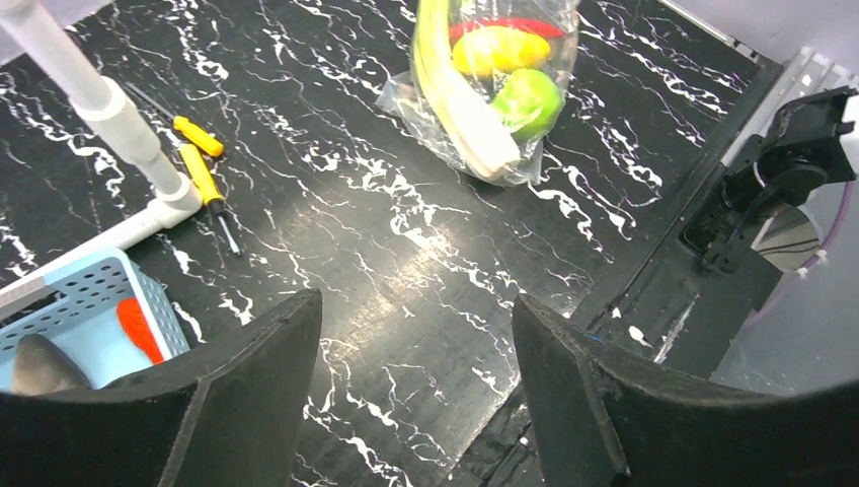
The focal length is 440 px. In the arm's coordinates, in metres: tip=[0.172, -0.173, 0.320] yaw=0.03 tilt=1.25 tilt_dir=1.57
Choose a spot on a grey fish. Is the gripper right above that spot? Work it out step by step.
Grey fish: at (41, 364)
Where the gripper would land: (392, 377)
Error right in the picture: about -0.307 m
Error up in the picture: about 0.004 m
Picture right, in the arm's axes = (cos(yaw), sin(yaw)) = (cos(0.03), sin(0.03)) = (1.000, 0.030)
Picture up, in the arm's axes = (-sin(yaw), cos(yaw)) = (-0.030, 1.000)
Move = error right * picture right + error up * picture up = -0.307 * (1.000, 0.030) + 0.004 * (-0.030, 1.000) = (-0.307, -0.005) m
New position = tip + move = (0.172, -0.173) + (-0.307, -0.005) = (-0.135, -0.178) m
Distance to move = sqrt((-0.307)^2 + (-0.005)^2) = 0.307 m
Lined up (within 0.02 m)? 0.307 >= 0.02, so no
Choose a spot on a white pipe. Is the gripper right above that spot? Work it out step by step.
White pipe: at (110, 112)
Where the gripper would land: (392, 377)
Error right in the picture: about -0.215 m
Error up in the picture: about 0.170 m
Picture right, in the arm's axes = (cos(yaw), sin(yaw)) = (cos(0.03), sin(0.03)) = (1.000, 0.030)
Picture up, in the arm's axes = (-sin(yaw), cos(yaw)) = (-0.030, 1.000)
Move = error right * picture right + error up * picture up = -0.215 * (1.000, 0.030) + 0.170 * (-0.030, 1.000) = (-0.220, 0.164) m
New position = tip + move = (0.172, -0.173) + (-0.220, 0.164) = (-0.048, -0.009) m
Distance to move = sqrt((-0.220)^2 + 0.164^2) = 0.274 m
Lined up (within 0.02 m)? 0.274 >= 0.02, so no
